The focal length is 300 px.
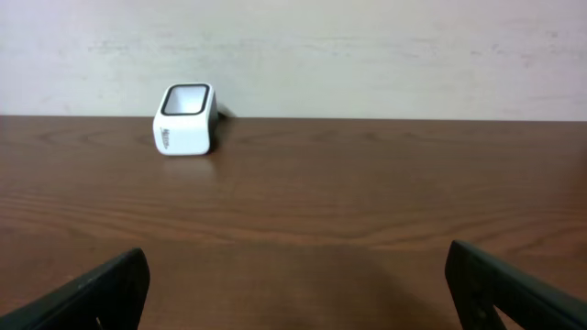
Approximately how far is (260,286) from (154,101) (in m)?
0.494

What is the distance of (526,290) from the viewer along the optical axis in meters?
0.062

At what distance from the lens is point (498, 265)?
0.236 ft

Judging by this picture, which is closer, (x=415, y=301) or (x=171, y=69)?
(x=415, y=301)

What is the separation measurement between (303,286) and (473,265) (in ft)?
0.720

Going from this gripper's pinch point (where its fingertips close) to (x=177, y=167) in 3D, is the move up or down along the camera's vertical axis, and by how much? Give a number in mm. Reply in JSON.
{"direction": "up", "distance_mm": 29}

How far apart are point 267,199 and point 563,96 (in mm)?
603

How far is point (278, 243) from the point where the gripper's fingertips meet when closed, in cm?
23.6

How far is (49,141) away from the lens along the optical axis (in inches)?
21.45

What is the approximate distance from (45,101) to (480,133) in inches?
34.85

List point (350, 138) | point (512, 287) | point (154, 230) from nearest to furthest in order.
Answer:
point (512, 287) → point (154, 230) → point (350, 138)

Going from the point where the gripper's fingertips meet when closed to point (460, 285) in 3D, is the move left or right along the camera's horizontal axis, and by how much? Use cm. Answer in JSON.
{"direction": "right", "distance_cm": 5.0}

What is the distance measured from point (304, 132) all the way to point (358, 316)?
14.25 inches

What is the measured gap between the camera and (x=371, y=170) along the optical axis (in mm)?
443

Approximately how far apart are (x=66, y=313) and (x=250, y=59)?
0.552 m

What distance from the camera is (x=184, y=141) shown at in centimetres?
47.6

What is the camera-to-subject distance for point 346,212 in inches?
14.37

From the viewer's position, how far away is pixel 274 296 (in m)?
0.269

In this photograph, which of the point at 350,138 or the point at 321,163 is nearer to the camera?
the point at 321,163

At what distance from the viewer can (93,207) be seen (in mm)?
383

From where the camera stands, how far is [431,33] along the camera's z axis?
0.522 m

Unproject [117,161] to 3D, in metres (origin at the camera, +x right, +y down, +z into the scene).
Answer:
(-0.279, -0.003, 0.478)

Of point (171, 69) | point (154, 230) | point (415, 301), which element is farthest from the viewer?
point (171, 69)

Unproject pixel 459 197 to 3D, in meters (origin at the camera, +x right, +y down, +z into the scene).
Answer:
(0.220, 0.044, 0.386)

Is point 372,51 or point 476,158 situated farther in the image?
point 372,51

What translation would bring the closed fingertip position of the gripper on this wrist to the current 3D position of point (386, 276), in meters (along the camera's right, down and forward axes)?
(0.092, 0.073, 0.189)

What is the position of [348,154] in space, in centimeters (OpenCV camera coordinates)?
(9.3, -1.5, 48.5)
